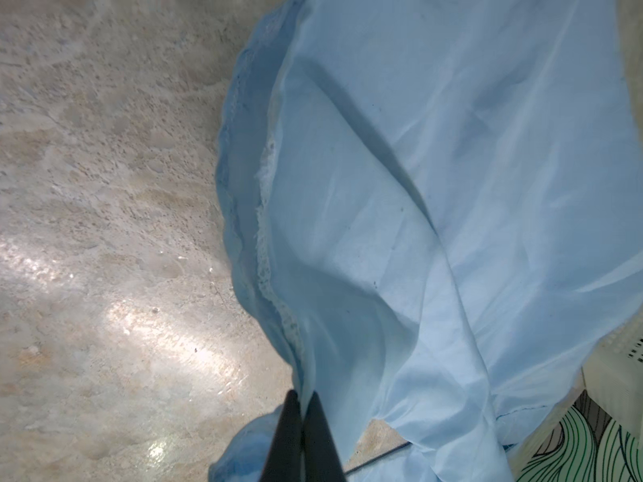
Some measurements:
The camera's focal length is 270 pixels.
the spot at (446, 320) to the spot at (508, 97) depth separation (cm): 4
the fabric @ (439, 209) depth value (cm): 24
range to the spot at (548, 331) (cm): 33
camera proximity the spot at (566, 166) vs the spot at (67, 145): spot at (67, 145)
